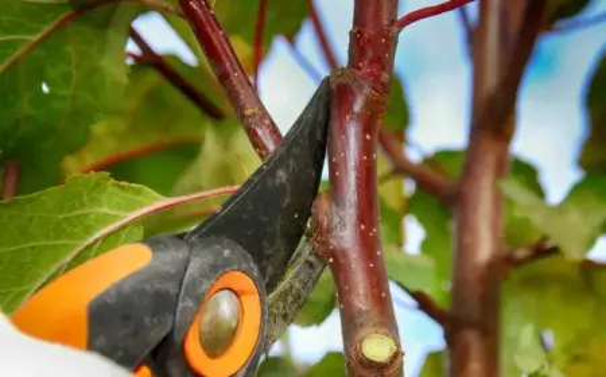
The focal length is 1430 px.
object length the metal pivot screw at pixel [220, 322]: 1.4 cm
gripper opening for the curved metal blade at pixel [276, 194]: 1.5 cm
range the metal pivot screw at pixel [220, 322] to the curved metal blade at pixel [276, 194]: 3.3 cm
the thin twig at pixel [175, 77] distance from viewpoint: 45.5 cm
the orange plastic handle detail at pixel [77, 296]-the leaf stem at pixel [138, 154] closer to camera: The orange plastic handle detail
